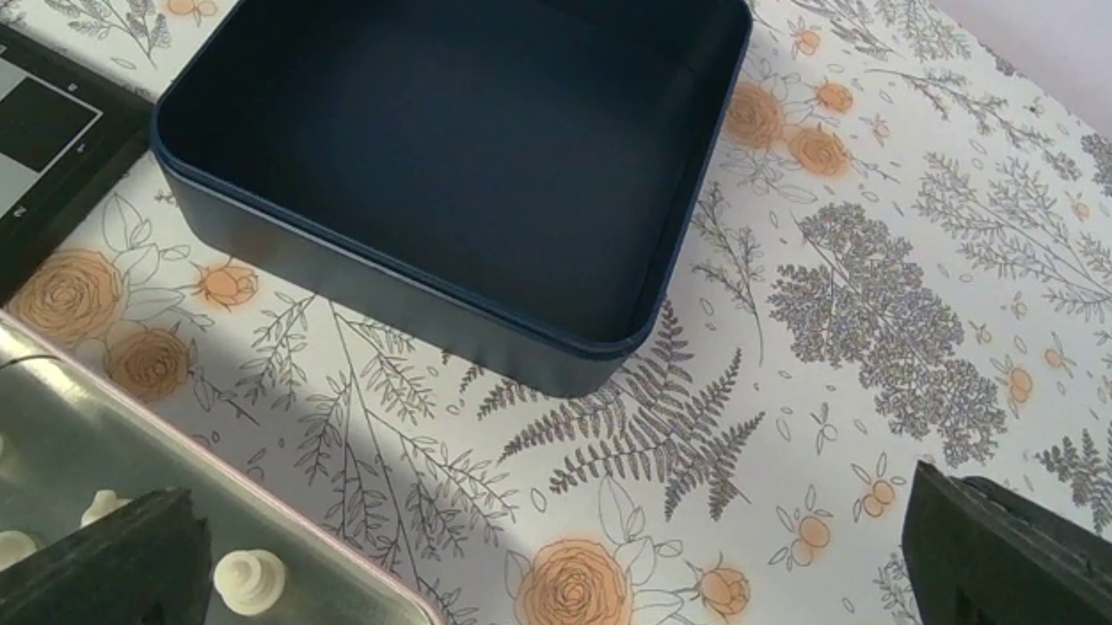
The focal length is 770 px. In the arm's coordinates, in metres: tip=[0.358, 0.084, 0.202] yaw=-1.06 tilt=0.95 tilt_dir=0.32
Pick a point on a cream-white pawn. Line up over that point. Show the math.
Cream-white pawn: pixel (247, 570)
Spot straight below the gripper: (439, 604)
Gap right in the picture: about -0.062 m
Gap up in the picture: about 0.007 m
Picture right, in the arm's axes = (cos(yaw), sin(yaw)) = (cos(-1.06), sin(-1.06)) = (0.489, -0.872)
Picture up, in the arm's axes = (-sin(yaw), cos(yaw)) = (0.872, 0.489)
Move = gap right * picture right + gap up * picture up = -0.062 * (0.489, -0.872) + 0.007 * (0.872, 0.489) = (-0.024, 0.057) m
Target = tip + move = (0.358, 0.084) + (-0.024, 0.057) = (0.334, 0.141) m
Distance to move = sqrt((-0.024)^2 + 0.057^2) = 0.062 m
Lined up before the move (within 0.02 m)? 0.062 >= 0.02, so no
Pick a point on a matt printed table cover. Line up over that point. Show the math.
Matt printed table cover: pixel (960, 302)
Spot straight below the gripper: (439, 604)
Gap right in the picture: about 0.235 m
Gap up in the picture: about 0.134 m
Picture right, in the arm's axes = (cos(yaw), sin(yaw)) = (cos(-1.06), sin(-1.06)) = (0.489, -0.872)
Picture up, in the arm's axes = (-sin(yaw), cos(yaw)) = (0.872, 0.489)
Move = gap right * picture right + gap up * picture up = 0.235 * (0.489, -0.872) + 0.134 * (0.872, 0.489) = (0.232, -0.139) m
Target = tip + move = (0.358, 0.084) + (0.232, -0.139) = (0.590, -0.055) m
Distance to move = sqrt(0.232^2 + (-0.139)^2) = 0.270 m
Lined up before the move (within 0.02 m)? 0.270 >= 0.02, so no
